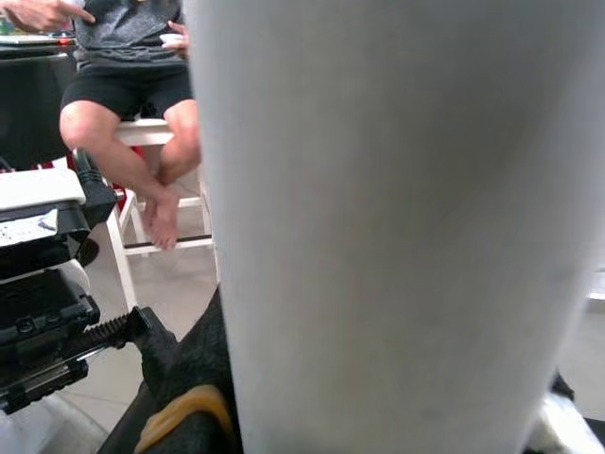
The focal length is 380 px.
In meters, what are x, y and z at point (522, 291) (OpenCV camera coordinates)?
(0.030, 0.009, 0.052)

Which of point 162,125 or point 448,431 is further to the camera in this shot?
point 162,125

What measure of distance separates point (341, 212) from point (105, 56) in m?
1.156

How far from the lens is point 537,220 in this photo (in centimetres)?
4.9

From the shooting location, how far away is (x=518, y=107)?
46 millimetres

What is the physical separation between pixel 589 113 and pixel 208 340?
0.069 meters

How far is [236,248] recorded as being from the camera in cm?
6.0

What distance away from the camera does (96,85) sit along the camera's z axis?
976mm

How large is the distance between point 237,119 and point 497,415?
0.062 metres

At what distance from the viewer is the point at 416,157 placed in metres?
0.047

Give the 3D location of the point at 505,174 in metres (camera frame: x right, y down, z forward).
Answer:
(0.025, -0.006, 0.048)

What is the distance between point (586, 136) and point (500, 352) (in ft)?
0.103

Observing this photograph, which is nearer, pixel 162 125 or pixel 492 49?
pixel 492 49

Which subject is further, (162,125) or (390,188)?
(162,125)

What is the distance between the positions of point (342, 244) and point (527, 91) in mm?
29

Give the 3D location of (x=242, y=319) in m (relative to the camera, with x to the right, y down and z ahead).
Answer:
(-0.010, 0.016, 0.063)

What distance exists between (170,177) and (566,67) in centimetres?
112.9

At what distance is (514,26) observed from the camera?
0.044 meters

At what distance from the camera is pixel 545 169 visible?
48 millimetres

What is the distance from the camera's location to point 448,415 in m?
0.061

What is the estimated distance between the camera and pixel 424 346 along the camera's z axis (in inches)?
2.21
